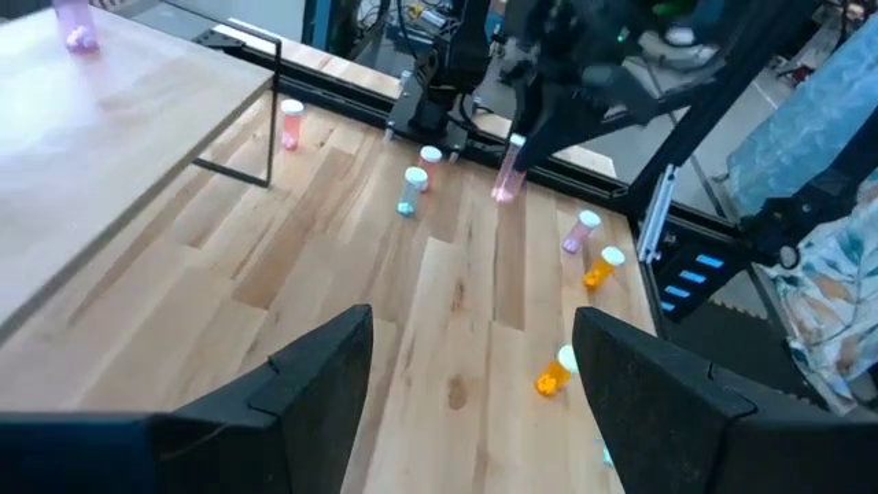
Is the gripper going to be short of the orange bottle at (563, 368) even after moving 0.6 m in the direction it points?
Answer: No
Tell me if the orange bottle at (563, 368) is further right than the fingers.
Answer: Yes
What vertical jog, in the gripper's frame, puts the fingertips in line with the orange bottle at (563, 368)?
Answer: 0.194 m down
